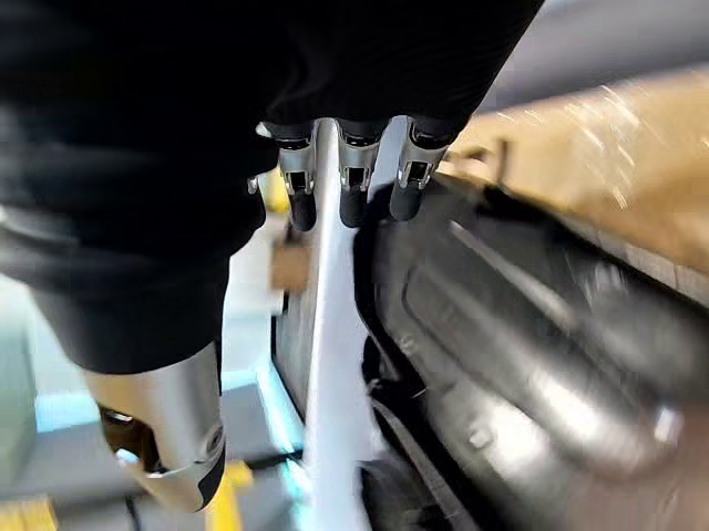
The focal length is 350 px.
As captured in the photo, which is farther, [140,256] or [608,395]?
[608,395]

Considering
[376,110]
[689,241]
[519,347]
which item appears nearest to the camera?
[376,110]

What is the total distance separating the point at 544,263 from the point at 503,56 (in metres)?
0.134

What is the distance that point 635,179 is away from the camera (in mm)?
139

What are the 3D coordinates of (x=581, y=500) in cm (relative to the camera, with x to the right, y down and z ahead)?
(10.3, 9.2, 14.8)

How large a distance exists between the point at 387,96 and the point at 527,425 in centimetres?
16.8

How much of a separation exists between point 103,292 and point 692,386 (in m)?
0.174

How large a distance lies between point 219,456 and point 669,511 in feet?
0.510

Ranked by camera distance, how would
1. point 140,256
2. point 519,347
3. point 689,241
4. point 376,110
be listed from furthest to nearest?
point 519,347 > point 689,241 > point 376,110 > point 140,256

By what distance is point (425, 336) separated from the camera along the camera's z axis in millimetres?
243

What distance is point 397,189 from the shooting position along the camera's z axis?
0.154 metres

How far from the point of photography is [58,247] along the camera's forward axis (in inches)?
1.84

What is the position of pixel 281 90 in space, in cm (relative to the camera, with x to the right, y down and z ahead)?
(-0.9, -3.0, 5.4)

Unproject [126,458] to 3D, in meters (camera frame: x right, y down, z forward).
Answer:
(-0.049, 0.041, 0.081)

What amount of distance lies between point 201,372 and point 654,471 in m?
0.163

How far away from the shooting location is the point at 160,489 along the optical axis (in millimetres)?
88

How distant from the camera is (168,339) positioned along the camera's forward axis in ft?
0.201

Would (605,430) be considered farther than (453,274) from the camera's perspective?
No

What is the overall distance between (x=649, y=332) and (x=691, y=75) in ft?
0.312

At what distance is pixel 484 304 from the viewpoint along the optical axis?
0.202 metres

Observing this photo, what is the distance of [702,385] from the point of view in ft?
0.384

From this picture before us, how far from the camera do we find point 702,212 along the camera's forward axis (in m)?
0.120

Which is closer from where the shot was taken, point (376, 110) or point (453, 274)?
point (376, 110)
